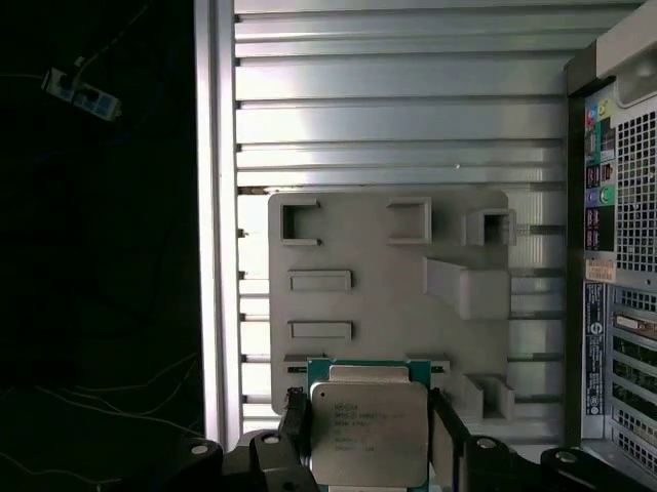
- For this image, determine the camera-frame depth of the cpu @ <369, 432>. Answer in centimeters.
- Roughly 14.3 cm
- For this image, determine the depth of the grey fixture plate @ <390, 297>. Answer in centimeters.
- Roughly 37.0 cm
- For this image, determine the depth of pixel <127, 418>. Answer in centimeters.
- Roughly 124.6 cm
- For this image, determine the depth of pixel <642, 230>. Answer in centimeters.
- Roughly 28.4 cm
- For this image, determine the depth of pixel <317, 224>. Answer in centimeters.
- Roughly 37.1 cm
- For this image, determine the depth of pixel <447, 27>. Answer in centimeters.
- Roughly 36.3 cm
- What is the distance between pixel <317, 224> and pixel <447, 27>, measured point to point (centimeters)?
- Roughly 21.3 cm
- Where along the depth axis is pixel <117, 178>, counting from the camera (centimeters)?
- Roughly 119.2 cm
